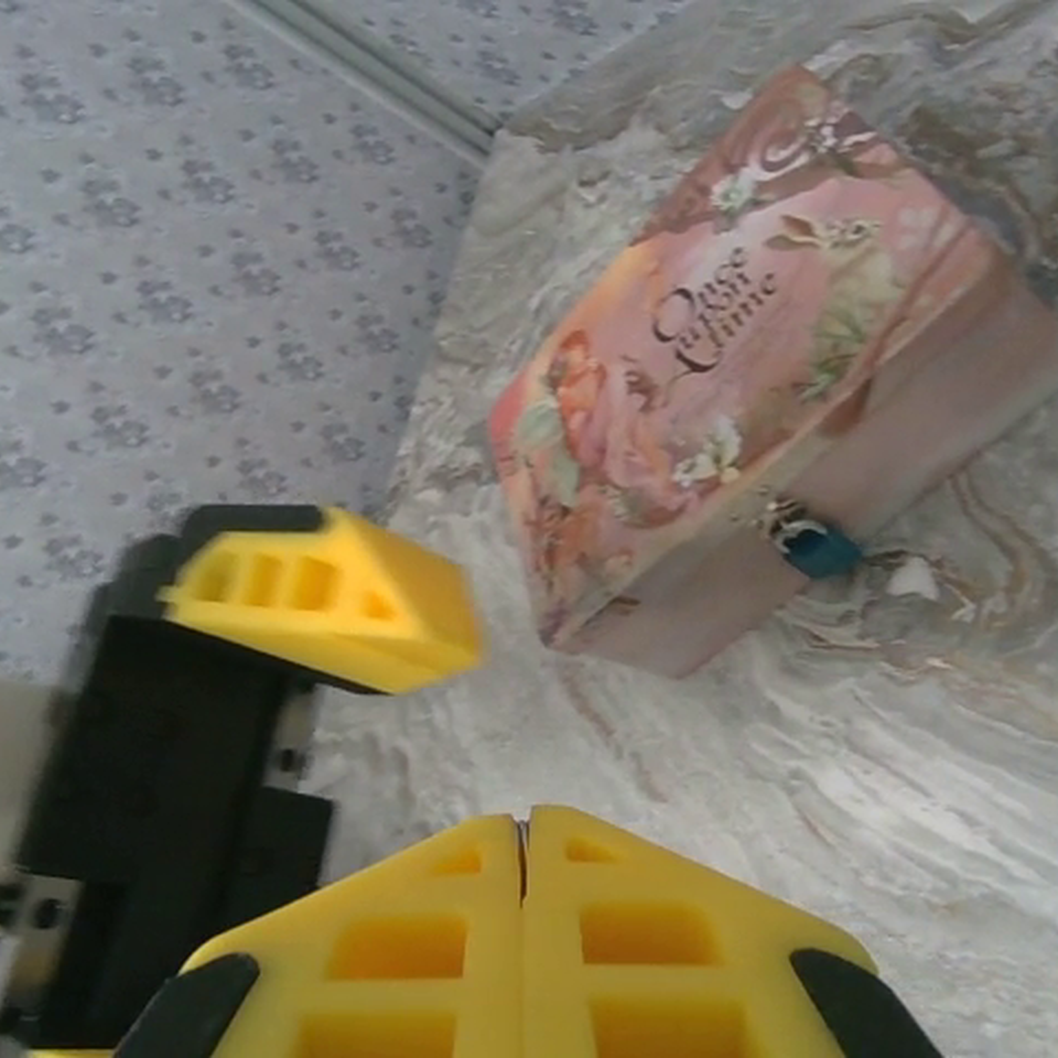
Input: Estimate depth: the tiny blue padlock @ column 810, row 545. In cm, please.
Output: 36
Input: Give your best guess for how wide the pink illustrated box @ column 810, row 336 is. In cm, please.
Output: 24
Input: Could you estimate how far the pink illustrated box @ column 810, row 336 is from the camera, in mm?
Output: 334
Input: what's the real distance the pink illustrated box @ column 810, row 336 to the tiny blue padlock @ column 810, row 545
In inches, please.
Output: 3
